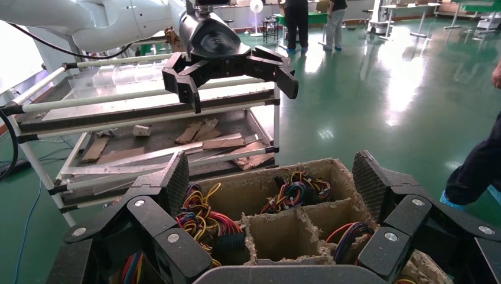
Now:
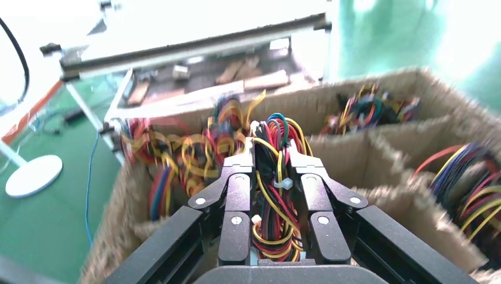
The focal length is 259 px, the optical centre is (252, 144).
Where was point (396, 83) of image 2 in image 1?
[317, 169]
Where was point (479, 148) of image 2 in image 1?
[361, 225]
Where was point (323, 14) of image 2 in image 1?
[272, 91]
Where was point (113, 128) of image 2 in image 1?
[65, 187]
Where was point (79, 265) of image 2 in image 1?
out of view
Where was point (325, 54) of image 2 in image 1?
[275, 122]
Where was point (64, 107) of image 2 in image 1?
[3, 159]
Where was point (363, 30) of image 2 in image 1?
[310, 95]
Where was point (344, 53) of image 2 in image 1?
[294, 115]
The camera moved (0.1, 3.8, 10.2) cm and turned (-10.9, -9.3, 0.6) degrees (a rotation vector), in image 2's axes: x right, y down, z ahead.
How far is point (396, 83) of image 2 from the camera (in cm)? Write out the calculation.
In image 1: (317, 169)
Lens distortion: small
Corrected for the turn = (317, 169) rotated by (10.9, 9.3, -0.6) degrees = (364, 119)
Parallax in y = 119 - 83 = 36 px
Pixels from centre = 119 - 144 = -25 px
Depth = (focal length × move down - pixels from centre × move ahead) / parallax = (259 × 3.8 - (-25) × 10.2) / 36 = (984.2 - (-255)) / 36 = 1239.2 / 36 = 34.4 cm
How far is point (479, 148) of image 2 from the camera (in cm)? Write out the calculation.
In image 1: (361, 225)
Lens distortion: small
Corrected for the turn = (361, 225) rotated by (10.9, 9.3, -0.6) degrees = (409, 176)
Parallax in x = 409 - 479 = -70 px
Pixels from centre = 409 - 252 = 157 px
Depth = (focal length × move right - pixels from centre × move ahead) / parallax = (259 × 0.1 - 157 × 10.2) / (-70) = (25.9 - 1601.4) / (-70) = -1575.5 / (-70) = 22.5 cm
